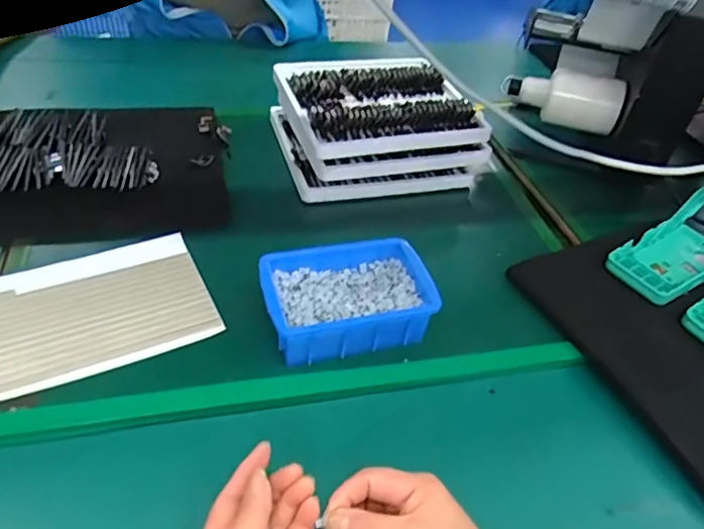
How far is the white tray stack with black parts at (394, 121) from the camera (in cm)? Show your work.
Endpoints: (274, 135), (490, 126)
Actual size ≈ 28.4 cm
Size in pixels = √((490 − 274)² + (135 − 126)²) = 216 px
Focal length ≈ 570 px
Distance from the camera = focal length × actual size ÷ size in pixels = 570 × 28.4 ÷ 216 = 74.9 cm
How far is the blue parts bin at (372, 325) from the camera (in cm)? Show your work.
Endpoints: (268, 313), (434, 281)
Actual size ≈ 15.6 cm
Size in pixels = √((434 − 268)² + (313 − 281)²) = 169 px
Distance from the camera = focal length × actual size ÷ size in pixels = 570 × 15.6 ÷ 169 = 52.6 cm
